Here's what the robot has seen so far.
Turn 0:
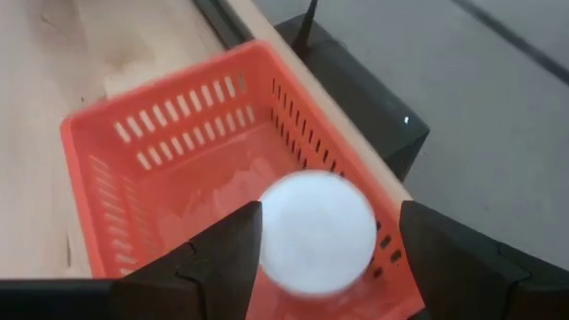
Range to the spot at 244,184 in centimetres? 20.0 centimetres
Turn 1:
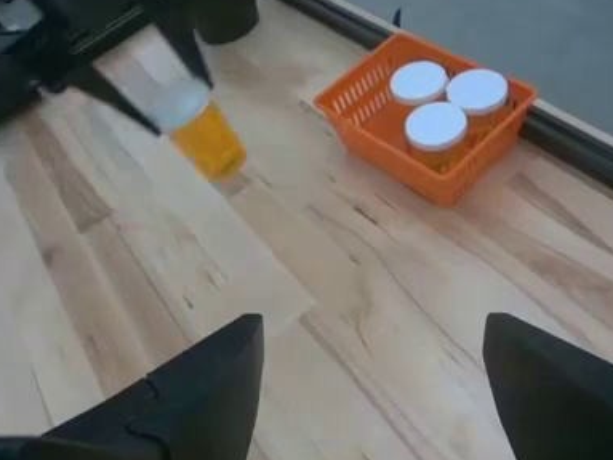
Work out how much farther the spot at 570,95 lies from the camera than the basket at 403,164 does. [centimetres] 113.7 centimetres
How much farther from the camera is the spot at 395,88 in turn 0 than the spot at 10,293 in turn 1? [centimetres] 81.4 centimetres
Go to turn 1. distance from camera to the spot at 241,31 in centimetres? 64.5 centimetres
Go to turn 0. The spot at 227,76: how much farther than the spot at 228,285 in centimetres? 11.2 centimetres
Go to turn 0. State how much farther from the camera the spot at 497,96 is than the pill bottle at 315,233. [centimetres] 115.7 centimetres
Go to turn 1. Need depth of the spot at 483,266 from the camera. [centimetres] 38.2 centimetres
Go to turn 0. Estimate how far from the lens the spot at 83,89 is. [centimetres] 25.3 centimetres
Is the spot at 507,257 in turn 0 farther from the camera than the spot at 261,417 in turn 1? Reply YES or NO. NO
